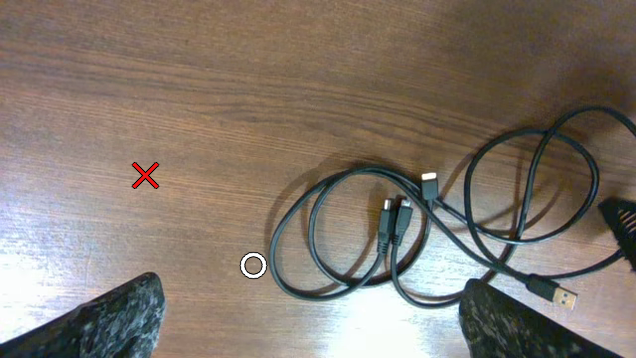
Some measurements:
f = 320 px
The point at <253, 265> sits 0.297 m from the camera.
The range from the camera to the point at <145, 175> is 0.264 m.
